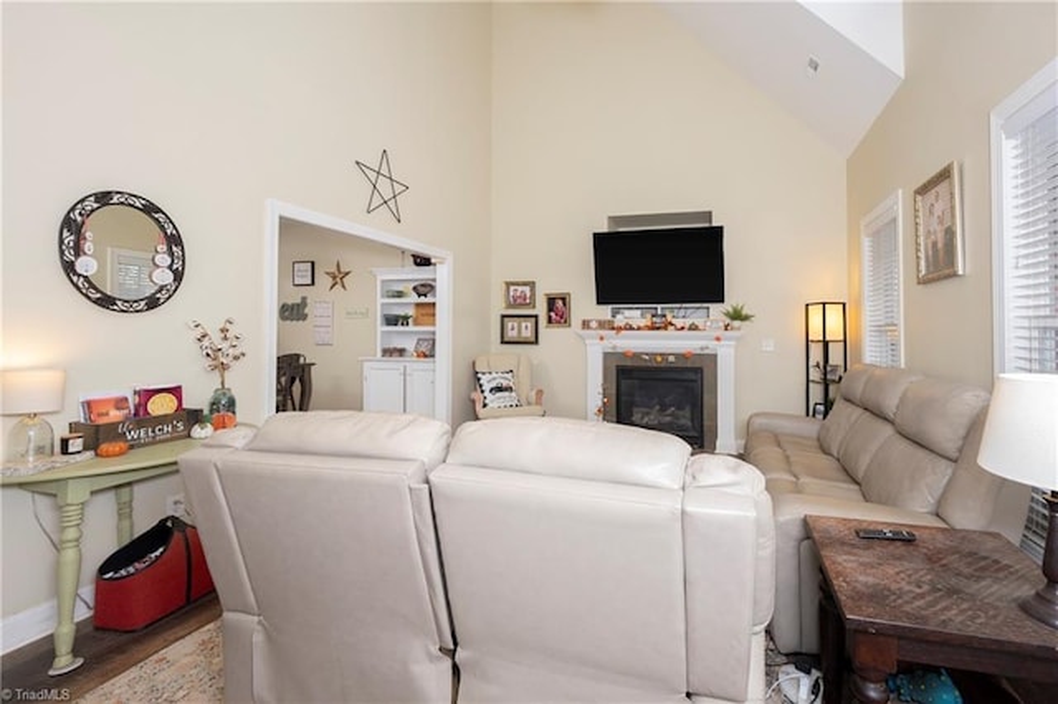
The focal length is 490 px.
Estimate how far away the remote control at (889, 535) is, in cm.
157.0
